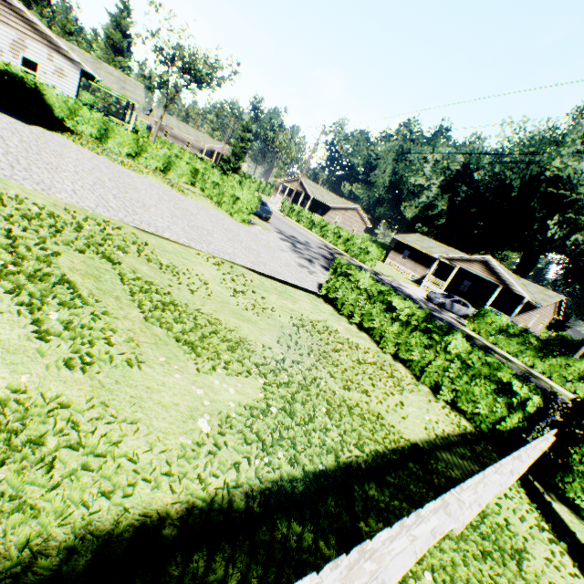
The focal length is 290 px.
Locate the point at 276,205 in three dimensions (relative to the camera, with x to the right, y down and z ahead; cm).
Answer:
(-273, -1562, 5291)

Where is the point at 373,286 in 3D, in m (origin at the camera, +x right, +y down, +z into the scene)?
(2.96, -0.21, 10.58)

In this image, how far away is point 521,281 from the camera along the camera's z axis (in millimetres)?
36812

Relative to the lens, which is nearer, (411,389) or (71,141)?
(411,389)

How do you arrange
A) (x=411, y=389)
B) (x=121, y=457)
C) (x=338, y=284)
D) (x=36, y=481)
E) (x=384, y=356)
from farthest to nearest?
1. (x=338, y=284)
2. (x=384, y=356)
3. (x=411, y=389)
4. (x=121, y=457)
5. (x=36, y=481)

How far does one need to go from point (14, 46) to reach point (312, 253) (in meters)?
23.8

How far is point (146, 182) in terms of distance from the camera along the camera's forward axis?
14844 millimetres

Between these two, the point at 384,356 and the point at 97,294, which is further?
the point at 384,356

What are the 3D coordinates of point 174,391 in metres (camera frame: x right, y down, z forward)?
(-1.35, 1.15, 3.37)

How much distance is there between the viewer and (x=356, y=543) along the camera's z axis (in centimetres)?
282

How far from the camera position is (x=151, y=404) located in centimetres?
304

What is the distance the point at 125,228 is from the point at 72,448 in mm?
6248

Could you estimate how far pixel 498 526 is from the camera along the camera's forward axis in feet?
15.3

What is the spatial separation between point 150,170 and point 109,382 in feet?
60.9

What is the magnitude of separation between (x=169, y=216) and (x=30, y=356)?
29.5ft

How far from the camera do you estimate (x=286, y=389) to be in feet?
15.4

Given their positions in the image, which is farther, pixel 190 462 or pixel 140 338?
pixel 140 338

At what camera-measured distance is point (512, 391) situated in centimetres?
711

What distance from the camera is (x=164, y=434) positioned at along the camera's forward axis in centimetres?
281

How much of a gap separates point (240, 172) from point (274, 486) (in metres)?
62.7

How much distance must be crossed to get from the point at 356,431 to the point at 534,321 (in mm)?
41265

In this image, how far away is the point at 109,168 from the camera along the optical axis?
1289cm

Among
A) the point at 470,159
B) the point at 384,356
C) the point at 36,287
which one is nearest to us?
the point at 36,287
